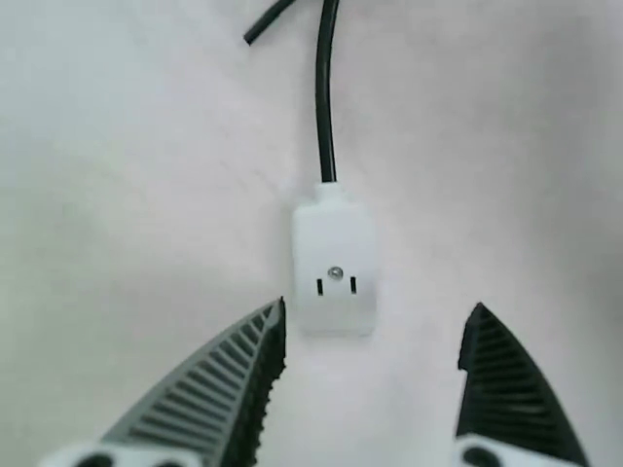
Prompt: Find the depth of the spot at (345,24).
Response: approx. 15.9 centimetres

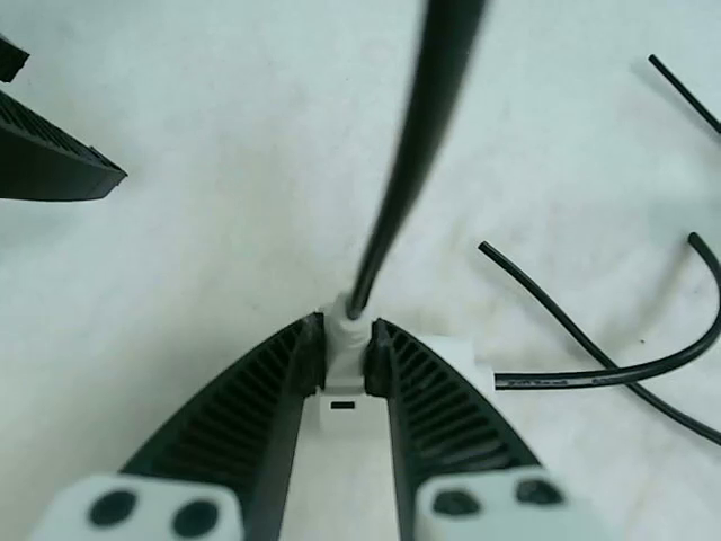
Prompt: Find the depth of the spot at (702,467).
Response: approx. 16.9 centimetres

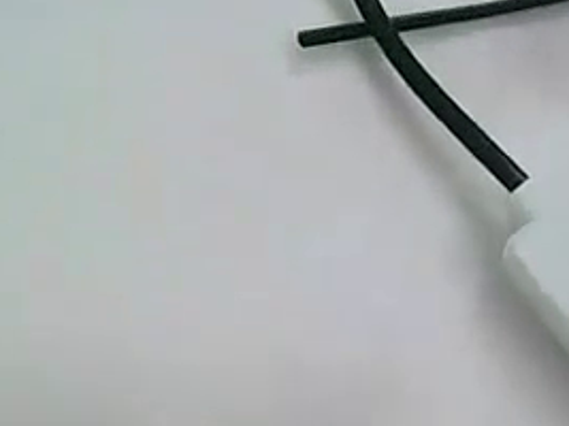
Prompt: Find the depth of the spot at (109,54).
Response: approx. 25.2 centimetres

